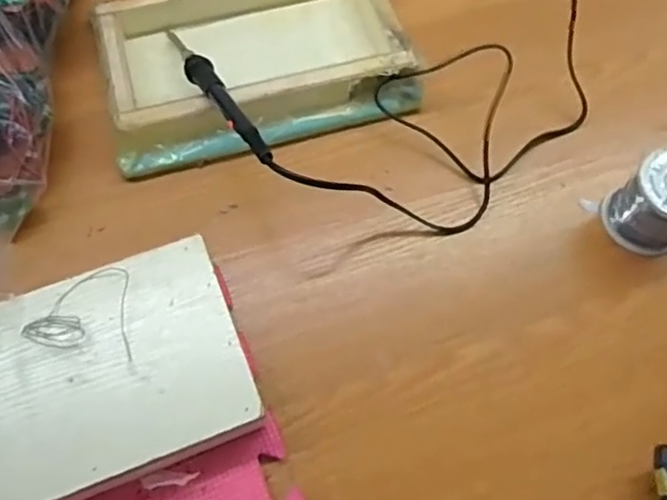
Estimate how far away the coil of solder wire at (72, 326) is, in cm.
41.5
